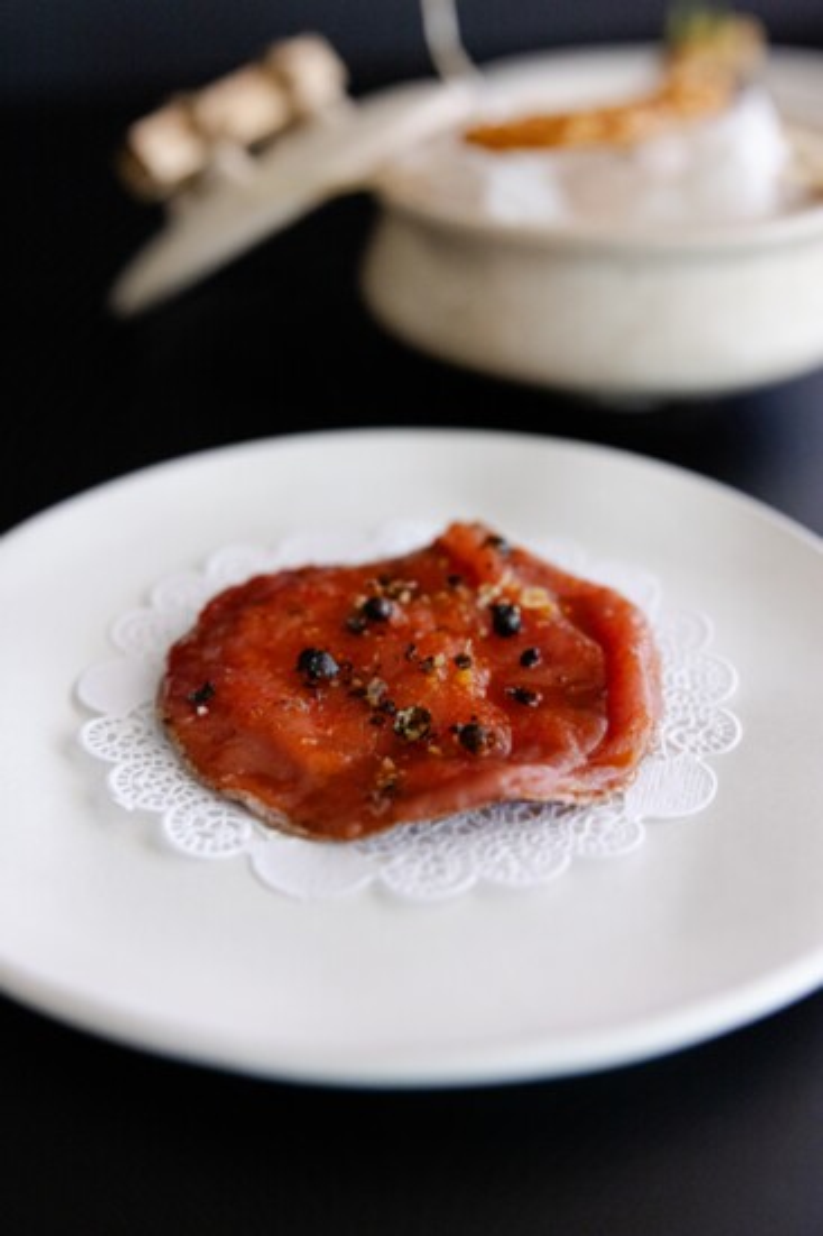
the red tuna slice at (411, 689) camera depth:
42.5 centimeters.
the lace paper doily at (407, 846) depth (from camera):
39.7 centimeters.
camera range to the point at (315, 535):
50.0 centimeters.
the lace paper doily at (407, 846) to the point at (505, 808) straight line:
2.0 centimeters.
